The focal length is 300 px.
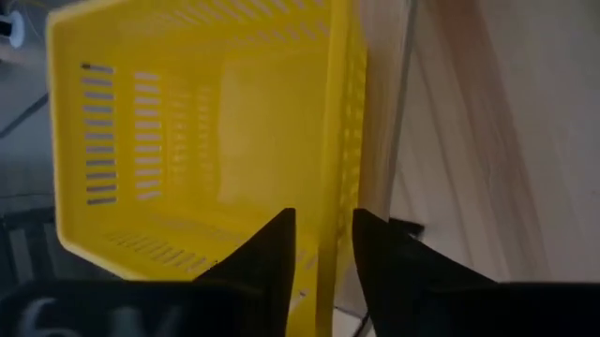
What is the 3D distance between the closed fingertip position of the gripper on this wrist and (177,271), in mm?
91

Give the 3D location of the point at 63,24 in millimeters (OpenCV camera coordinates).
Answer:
(-131, -81, 165)

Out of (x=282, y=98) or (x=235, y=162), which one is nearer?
(x=282, y=98)

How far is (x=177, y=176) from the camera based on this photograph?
8.95 inches

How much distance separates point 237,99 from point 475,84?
0.574ft

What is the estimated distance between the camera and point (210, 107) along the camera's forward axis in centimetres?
21.9

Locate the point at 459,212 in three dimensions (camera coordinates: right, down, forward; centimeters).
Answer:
(12.4, 3.2, 23.7)

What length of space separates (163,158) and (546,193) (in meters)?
0.274

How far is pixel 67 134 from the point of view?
0.581 feet

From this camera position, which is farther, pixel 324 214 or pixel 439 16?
pixel 439 16

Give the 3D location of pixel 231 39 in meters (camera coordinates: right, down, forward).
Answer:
(-0.042, -0.079, 0.180)

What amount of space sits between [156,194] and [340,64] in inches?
7.26

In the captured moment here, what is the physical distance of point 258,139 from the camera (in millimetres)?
201

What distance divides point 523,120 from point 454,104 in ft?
0.154

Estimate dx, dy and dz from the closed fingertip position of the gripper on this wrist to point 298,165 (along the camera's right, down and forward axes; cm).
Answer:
(-1.2, -2.3, 7.5)

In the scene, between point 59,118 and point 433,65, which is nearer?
point 59,118

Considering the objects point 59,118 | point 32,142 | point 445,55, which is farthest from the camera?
point 32,142

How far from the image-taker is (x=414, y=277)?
64 millimetres

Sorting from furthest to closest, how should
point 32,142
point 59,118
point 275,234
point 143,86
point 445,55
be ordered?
point 32,142 → point 445,55 → point 143,86 → point 59,118 → point 275,234

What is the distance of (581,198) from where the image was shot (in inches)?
7.87

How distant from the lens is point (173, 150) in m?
0.226

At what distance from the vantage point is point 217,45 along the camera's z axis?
0.187 m

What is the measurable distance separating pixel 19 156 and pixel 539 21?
3216mm

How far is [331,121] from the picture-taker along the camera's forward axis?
90 mm

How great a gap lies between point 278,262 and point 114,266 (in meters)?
0.133

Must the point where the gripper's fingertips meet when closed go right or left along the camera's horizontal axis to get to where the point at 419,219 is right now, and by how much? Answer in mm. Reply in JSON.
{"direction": "right", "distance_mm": 88}

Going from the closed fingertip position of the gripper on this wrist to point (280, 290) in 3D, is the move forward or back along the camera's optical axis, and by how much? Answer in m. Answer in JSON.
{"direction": "back", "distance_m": 0.038}
